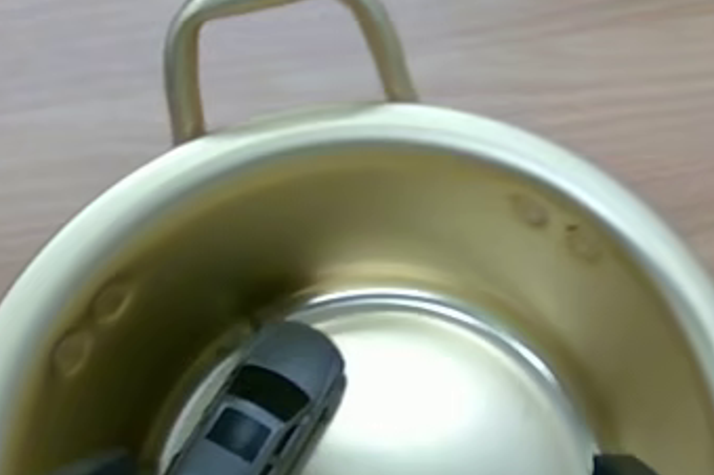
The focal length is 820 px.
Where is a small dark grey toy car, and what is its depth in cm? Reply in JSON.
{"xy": [263, 423], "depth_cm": 21.2}
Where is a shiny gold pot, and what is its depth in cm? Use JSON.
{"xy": [523, 324], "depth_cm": 23.4}
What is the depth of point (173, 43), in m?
0.178
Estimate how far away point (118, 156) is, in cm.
25.9
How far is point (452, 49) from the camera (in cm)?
28.3
